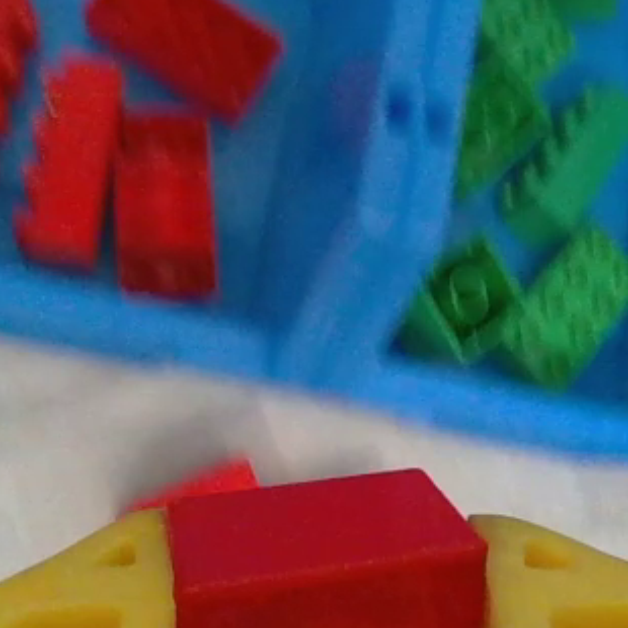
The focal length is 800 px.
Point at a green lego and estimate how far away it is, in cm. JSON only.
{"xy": [554, 187], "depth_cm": 29.6}
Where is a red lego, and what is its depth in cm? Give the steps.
Position in the image: (329, 596)
Opposite edges: (177, 609), (483, 609)
Size in the image = 483 - 177 = 306 px
True size ≈ 2.7 cm
Distance from the camera = focal length * true size / size in the image = 800 * 2.7 / 306 = 7.1 cm
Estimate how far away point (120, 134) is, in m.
0.262
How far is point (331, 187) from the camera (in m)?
0.218
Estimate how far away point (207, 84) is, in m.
0.276
